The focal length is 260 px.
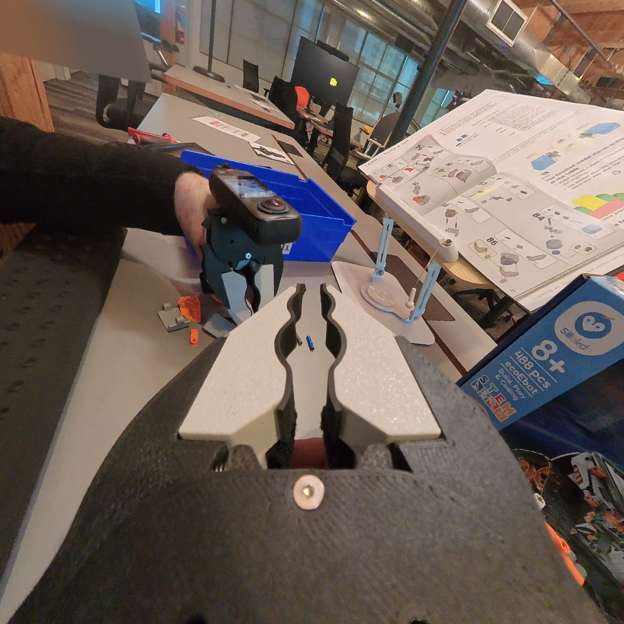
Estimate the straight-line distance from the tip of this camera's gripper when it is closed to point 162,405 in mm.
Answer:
100

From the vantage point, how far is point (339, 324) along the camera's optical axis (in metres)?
0.102

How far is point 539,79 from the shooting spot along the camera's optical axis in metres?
4.781

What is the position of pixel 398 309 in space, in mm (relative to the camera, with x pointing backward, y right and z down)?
(-509, 168, -5)

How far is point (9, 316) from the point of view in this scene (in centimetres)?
23.9

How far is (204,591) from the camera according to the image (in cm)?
3.8

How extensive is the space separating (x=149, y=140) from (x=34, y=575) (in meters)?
0.899

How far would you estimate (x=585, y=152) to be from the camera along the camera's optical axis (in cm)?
33.7

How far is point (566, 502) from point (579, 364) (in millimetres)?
125

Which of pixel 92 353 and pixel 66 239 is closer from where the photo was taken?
pixel 92 353

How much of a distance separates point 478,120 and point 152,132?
0.944 m

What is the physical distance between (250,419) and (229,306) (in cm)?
23.9

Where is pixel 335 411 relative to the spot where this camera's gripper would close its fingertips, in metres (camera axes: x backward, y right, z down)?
(0.080, 0.006, 0.042)

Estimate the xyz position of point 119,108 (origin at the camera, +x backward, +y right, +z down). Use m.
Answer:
(-1.649, -1.213, -1.285)

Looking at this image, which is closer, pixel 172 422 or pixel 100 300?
pixel 172 422

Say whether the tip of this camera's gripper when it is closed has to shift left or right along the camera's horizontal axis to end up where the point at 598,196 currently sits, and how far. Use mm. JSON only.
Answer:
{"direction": "right", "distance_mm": 326}

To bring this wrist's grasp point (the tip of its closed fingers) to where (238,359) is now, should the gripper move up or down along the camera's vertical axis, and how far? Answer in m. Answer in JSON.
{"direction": "down", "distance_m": 0.030}

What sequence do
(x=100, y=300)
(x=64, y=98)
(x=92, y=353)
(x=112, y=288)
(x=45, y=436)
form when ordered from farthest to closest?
(x=64, y=98) > (x=112, y=288) > (x=100, y=300) > (x=92, y=353) > (x=45, y=436)

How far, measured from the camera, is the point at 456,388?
76mm

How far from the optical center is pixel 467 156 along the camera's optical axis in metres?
0.417

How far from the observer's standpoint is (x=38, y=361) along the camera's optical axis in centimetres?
21.9

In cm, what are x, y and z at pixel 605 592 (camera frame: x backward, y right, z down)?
(-21.3, 23.9, 22.8)

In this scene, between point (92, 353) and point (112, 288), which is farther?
point (112, 288)

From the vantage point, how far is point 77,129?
2.430m

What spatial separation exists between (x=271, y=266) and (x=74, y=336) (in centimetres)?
20.2

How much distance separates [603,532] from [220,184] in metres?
0.433

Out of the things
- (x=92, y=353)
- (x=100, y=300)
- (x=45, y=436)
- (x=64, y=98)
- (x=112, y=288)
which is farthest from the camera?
(x=64, y=98)
